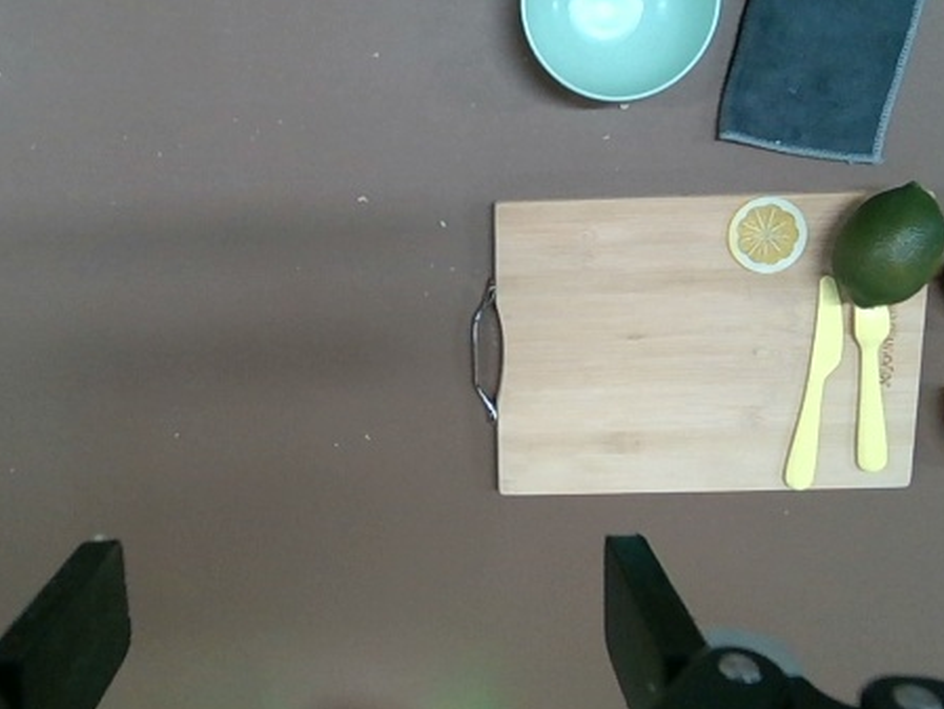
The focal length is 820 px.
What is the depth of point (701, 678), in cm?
10.3
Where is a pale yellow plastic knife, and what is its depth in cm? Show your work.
Pixel: (829, 329)
Edge pixels: (799, 489), (836, 288)
Span in the image = sqrt((836 - 799)^2 + (489 - 288)^2) = 204 px
True span: about 16.2 cm
Distance from the camera = focal length * true span / span in the image = 820 * 16.2 / 204 = 65.1 cm
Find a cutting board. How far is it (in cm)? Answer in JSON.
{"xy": [652, 356], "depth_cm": 63.1}
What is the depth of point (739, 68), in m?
0.591
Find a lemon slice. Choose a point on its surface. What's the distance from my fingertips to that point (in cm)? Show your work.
Where the fingertips would meet: pixel (367, 550), depth: about 16.4 cm
Lemon slice: pixel (768, 230), depth: about 61.0 cm
Forward = object depth - fingertip depth = 61.0 - 16.4 = 44.6 cm
Right of the fingertips: about 27.2 cm
Down from the fingertips: about -7.7 cm
Straight-line distance = sqrt(forward^2 + right^2 + down^2) = sqrt(44.6^2 + 27.2^2 + (-7.7)^2) = 52.8 cm
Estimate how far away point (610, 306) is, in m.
0.625
